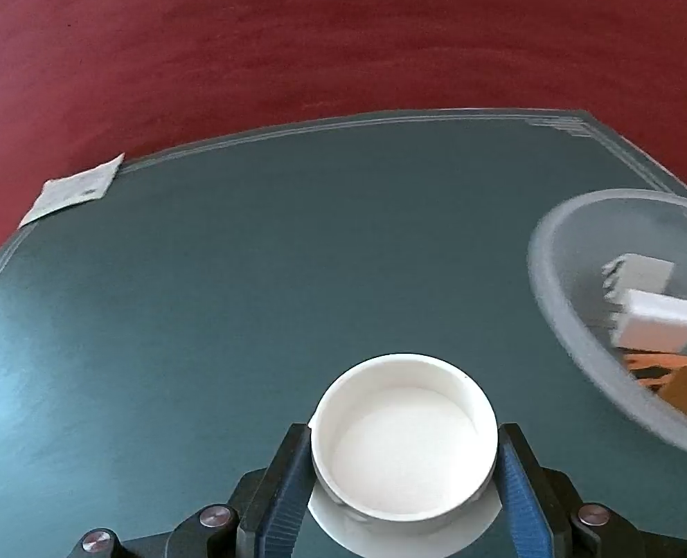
(1) Based on this photo, what's the distance between point 90,525 and the white disc at 399,545, in metres?
Solution: About 0.156 metres.
(2) How far are point 599,194 and the white paper cup at 404,435 from each other, in metres?
Solution: Estimated: 0.234 metres.
(3) Is the green table at 199,320 further back in the scene than point 673,392?
Solution: Yes.
(4) As seen in the photo, which lies farther from the camera: the white paper slip at 74,189 or the white disc at 399,545?
Solution: The white paper slip, I'd say.
(5) Please report the distance between the lens and the white paper cup at 404,435. Report lengths in metres.
Solution: 0.116 metres, roughly.
(6) Please report the distance between the lens and point 345,284. Report lengths in metres.
Solution: 0.264 metres, roughly.
